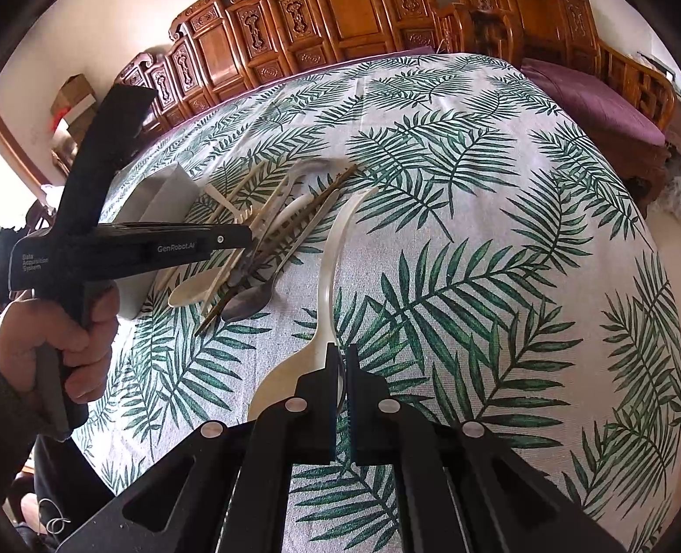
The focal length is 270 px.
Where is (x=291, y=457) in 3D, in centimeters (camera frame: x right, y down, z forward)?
(-1.4, 5.1, 6.3)

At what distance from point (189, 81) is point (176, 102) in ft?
0.569

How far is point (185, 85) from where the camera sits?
3.456 ft

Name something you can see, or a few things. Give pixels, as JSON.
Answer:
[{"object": "white ladle", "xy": [330, 275]}]

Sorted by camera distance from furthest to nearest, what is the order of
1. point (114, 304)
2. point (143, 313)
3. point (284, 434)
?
point (143, 313) > point (114, 304) > point (284, 434)

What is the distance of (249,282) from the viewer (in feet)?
0.676

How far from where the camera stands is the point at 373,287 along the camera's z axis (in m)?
0.173

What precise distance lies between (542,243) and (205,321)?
262 mm

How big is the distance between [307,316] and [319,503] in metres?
0.119

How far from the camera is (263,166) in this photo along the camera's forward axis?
0.982ft

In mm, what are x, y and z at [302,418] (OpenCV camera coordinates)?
(-12, 44, 74)

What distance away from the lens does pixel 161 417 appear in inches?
6.42

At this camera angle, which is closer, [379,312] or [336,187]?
[379,312]

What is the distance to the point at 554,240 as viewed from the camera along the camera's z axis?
0.486 feet

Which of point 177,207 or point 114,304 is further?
point 177,207

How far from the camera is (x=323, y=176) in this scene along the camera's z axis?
0.250 m

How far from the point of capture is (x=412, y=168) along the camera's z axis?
222mm

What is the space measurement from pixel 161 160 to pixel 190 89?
1.027 m
